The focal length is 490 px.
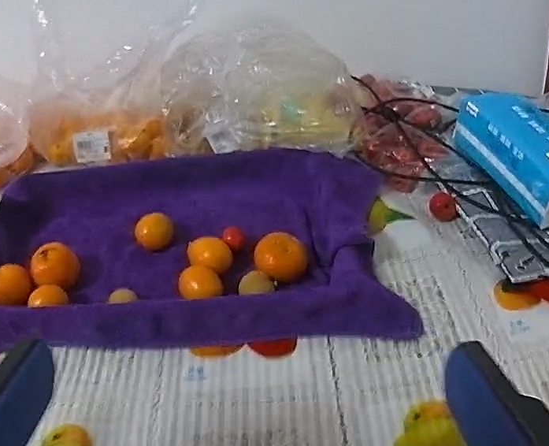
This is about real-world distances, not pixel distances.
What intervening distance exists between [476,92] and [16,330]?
2.060 feet

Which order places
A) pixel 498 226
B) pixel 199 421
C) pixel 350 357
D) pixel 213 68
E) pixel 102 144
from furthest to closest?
1. pixel 102 144
2. pixel 498 226
3. pixel 213 68
4. pixel 350 357
5. pixel 199 421

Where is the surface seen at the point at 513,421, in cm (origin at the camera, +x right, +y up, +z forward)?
(4.6, -3.8, 7.9)

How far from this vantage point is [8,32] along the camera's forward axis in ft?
1.861

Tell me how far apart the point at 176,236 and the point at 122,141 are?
0.165 meters

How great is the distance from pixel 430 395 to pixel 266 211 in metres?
0.238

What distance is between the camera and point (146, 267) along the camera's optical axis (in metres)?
0.417

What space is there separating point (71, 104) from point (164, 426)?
0.361 metres

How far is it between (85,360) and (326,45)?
1.596 feet

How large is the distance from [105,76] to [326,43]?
33.2 centimetres

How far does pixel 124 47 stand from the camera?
0.412m

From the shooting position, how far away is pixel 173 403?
1.025ft

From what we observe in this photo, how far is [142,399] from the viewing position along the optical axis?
31.6cm

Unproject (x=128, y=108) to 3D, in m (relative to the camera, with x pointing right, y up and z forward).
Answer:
(-0.167, 0.131, 0.529)

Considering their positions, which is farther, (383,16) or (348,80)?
(383,16)

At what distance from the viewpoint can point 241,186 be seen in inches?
19.70

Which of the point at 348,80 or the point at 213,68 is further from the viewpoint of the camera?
the point at 348,80

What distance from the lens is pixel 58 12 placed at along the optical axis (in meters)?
0.374

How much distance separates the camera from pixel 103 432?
0.293m

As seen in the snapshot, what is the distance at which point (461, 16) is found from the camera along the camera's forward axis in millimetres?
590

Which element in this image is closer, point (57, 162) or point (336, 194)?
point (336, 194)

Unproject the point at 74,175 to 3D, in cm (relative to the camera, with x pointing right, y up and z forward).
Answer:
(-21.6, 5.1, 49.2)

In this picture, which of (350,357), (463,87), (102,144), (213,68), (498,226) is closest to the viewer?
(350,357)
